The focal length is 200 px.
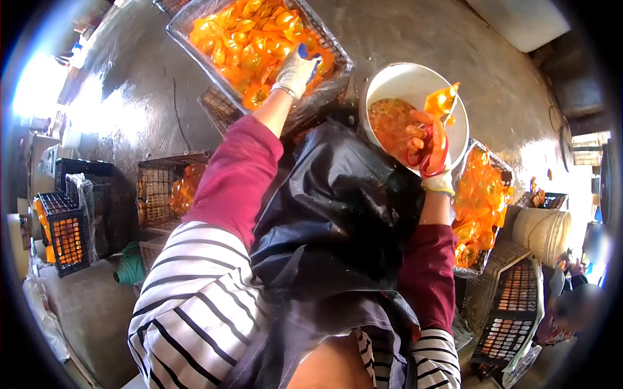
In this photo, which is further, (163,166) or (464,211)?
(163,166)

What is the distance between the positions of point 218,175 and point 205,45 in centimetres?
42.0

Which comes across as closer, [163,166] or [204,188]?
[204,188]

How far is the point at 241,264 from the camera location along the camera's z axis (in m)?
0.180

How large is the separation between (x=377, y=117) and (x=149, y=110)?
1255 mm

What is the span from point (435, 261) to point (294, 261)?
0.793ft

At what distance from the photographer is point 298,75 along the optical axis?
1.109 feet

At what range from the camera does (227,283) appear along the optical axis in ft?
0.461

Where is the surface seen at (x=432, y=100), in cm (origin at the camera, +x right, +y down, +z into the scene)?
(22.2, -16.5, 29.5)

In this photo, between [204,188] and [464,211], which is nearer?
[204,188]

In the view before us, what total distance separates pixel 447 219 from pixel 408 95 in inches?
17.70

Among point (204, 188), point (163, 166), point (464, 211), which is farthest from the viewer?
point (163, 166)

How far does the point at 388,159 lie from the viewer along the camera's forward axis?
39.3 centimetres

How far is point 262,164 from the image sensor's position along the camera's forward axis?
282 millimetres

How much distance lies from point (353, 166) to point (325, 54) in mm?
360

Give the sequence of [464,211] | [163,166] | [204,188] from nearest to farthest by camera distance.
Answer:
[204,188]
[464,211]
[163,166]

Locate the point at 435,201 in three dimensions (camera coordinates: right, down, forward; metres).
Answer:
(0.222, 0.022, 0.314)

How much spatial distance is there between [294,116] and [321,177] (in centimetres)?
21.1

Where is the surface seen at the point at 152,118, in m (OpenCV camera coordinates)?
(-0.943, -0.418, 0.839)

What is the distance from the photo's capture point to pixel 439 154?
1.020ft

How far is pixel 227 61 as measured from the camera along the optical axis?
0.422m

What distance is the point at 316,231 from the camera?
36.7 centimetres

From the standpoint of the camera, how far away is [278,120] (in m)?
0.319
